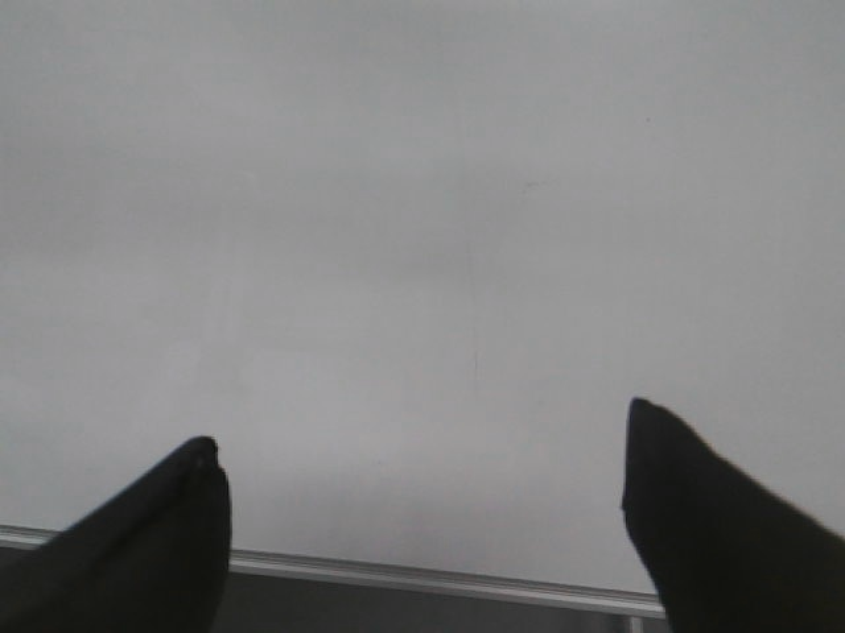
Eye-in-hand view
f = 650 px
Q: Should a hand pushing the thin metal strip located at x=262, y=563 toward the gripper rest on its right side, camera's view?
A: no
Q: Is it true that the thin metal strip located at x=262, y=563 is anywhere but the left half of the image?
A: no
